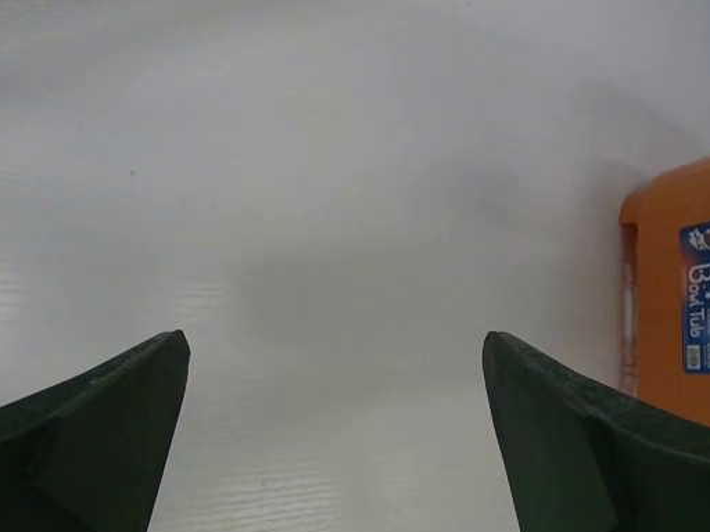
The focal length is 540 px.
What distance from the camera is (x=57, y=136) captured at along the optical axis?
10.51 inches

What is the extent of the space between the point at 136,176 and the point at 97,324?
0.08m

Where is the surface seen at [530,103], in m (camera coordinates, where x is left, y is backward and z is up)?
(-0.150, -0.465, 0.139)

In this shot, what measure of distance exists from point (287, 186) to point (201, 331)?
0.10 m

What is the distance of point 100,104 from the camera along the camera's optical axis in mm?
280

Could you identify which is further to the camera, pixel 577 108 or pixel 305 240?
pixel 577 108

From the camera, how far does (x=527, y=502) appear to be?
11.3 cm

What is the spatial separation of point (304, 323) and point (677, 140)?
496mm

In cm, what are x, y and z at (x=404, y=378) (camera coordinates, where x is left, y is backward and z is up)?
(-3.2, -35.3, -7.4)

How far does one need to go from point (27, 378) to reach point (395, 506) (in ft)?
0.73

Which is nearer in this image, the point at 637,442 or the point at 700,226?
the point at 637,442

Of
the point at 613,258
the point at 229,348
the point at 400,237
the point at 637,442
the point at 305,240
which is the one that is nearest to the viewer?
the point at 637,442

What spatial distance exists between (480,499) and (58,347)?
0.936ft

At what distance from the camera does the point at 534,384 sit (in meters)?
0.11

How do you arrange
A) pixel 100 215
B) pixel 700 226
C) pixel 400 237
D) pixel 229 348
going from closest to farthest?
1. pixel 100 215
2. pixel 229 348
3. pixel 400 237
4. pixel 700 226

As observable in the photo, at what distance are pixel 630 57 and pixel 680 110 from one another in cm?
9.6

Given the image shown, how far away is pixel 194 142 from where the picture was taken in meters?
0.30

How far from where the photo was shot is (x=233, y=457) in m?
0.29

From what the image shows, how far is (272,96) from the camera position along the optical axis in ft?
1.10

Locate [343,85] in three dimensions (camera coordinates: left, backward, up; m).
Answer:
(0.008, -0.363, 0.120)

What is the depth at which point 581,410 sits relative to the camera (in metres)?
0.09

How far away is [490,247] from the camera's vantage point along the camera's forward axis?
0.41 m

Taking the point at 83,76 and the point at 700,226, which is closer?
the point at 83,76
